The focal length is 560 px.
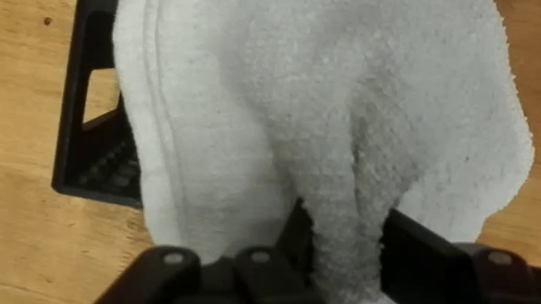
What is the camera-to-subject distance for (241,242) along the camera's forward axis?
0.160m

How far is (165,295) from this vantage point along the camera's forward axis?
0.360 feet

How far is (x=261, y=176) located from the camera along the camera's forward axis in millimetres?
157

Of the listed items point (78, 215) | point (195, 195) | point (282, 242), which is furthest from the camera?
point (78, 215)

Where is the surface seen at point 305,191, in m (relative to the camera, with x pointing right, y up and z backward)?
(0.009, -0.010, -0.149)

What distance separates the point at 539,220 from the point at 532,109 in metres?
0.070

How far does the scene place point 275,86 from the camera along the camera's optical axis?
0.150m

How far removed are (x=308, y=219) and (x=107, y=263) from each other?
233 millimetres

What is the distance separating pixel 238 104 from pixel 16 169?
23.0 cm

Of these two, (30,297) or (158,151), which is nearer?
(158,151)

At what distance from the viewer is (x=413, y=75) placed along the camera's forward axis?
154 millimetres

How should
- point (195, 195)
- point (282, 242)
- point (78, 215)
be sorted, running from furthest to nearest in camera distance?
point (78, 215), point (195, 195), point (282, 242)

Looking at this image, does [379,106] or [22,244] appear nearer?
[379,106]

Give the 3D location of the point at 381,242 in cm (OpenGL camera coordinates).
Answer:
(3.0, -2.5, -15.6)

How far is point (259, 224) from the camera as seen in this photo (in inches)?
6.28

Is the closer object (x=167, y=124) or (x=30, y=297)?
(x=167, y=124)

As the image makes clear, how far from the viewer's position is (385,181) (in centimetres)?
15.0

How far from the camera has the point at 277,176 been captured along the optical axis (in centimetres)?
15.7

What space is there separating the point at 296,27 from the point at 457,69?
0.046 meters

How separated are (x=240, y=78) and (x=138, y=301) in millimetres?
69

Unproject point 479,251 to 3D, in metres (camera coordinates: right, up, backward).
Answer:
(0.047, -0.023, -0.131)

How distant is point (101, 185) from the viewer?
0.218 metres

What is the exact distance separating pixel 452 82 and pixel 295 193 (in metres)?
0.053
